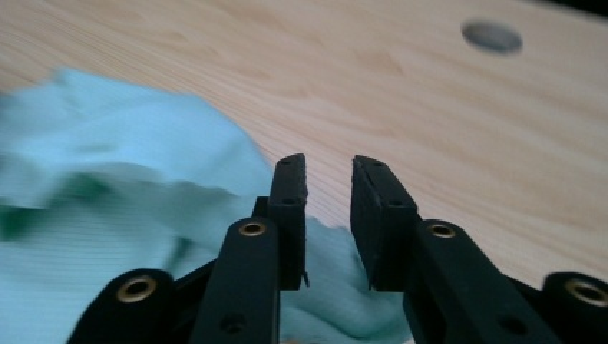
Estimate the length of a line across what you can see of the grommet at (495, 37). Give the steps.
Real size ≈ 4.9 cm
Opposite edges: (462, 27), (521, 45)
Apparent size = √((521 − 462)² + (45 − 27)²) = 62 px
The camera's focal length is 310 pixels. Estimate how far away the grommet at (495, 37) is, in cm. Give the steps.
Distance from the camera = focal length × real size / apparent size = 310 × 4.9 / 62 = 24.5 cm
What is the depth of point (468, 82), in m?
0.224
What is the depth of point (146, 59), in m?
0.231
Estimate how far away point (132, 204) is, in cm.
15.9
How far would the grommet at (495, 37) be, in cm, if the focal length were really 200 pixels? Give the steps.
Distance from the camera = focal length × real size / apparent size = 200 × 4.9 / 62 = 15.8 cm
